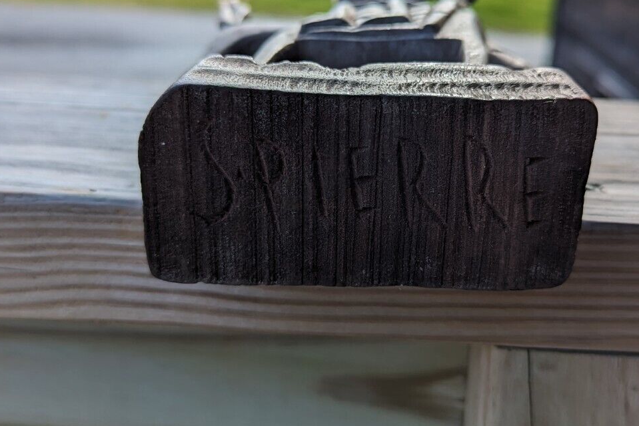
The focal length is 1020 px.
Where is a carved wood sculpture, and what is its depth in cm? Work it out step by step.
Position in the image: (367, 149)
Edge pixels: (140, 159), (594, 137)
Size in the image = sqrt((594 - 140)**2 + (159 - 137)**2) = 455 px
Real size ~ 10.5 cm
Depth = focal length * real size / size in the image = 1020 * 10.5 / 455 = 23.5 cm
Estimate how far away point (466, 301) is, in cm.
27.2
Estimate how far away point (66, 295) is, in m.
0.28
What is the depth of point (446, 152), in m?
0.23
